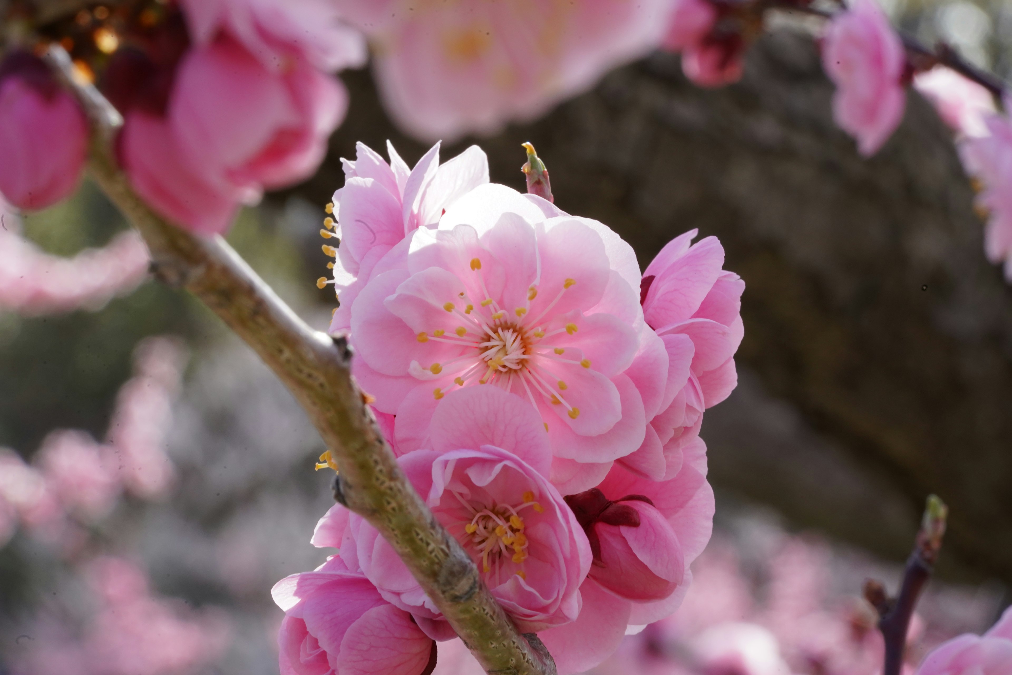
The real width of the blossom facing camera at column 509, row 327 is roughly 0.030 m.
